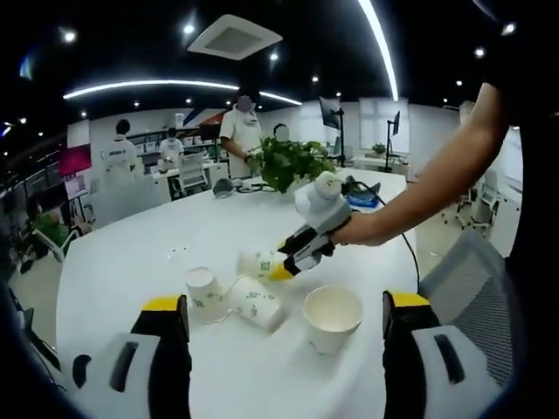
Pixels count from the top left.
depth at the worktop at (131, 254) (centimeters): 44.2
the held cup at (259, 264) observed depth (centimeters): 32.1
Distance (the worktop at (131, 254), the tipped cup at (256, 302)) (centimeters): 50.1
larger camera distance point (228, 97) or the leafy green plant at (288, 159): point (228, 97)
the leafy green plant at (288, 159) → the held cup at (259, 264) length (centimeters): 55.6
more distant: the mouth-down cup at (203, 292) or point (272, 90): point (272, 90)
